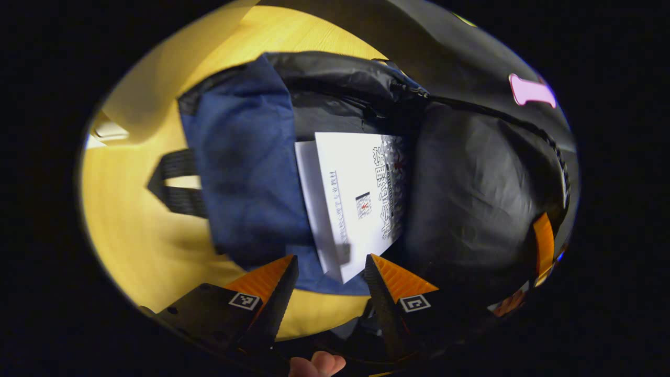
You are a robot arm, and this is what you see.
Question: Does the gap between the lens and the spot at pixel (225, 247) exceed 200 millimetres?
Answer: No.

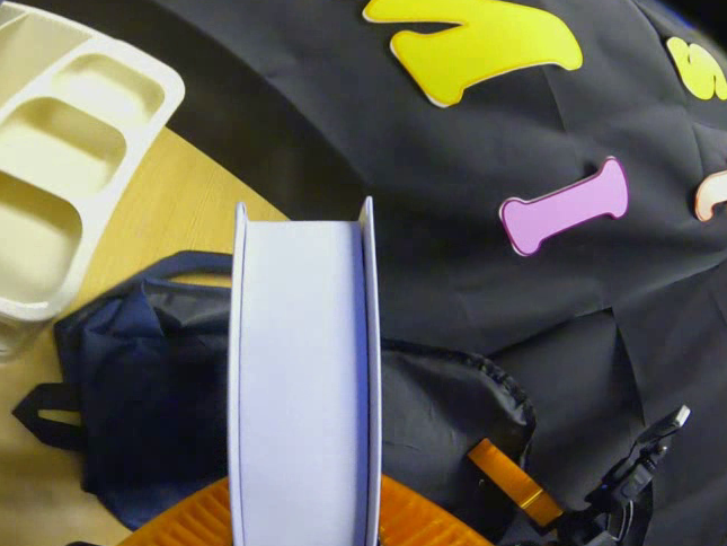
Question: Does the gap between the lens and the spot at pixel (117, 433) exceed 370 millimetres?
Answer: No.

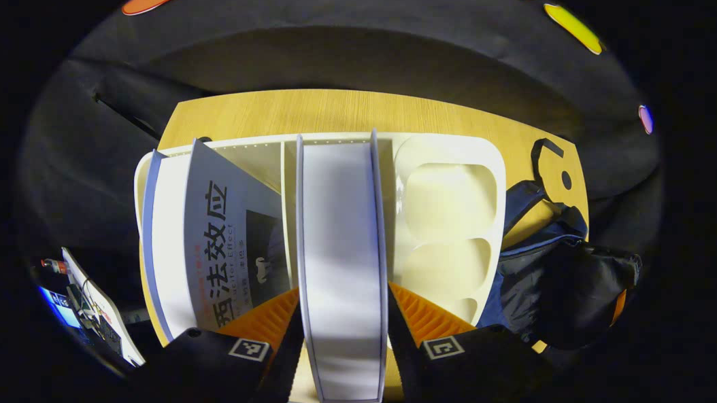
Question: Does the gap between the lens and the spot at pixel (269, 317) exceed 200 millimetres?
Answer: No.

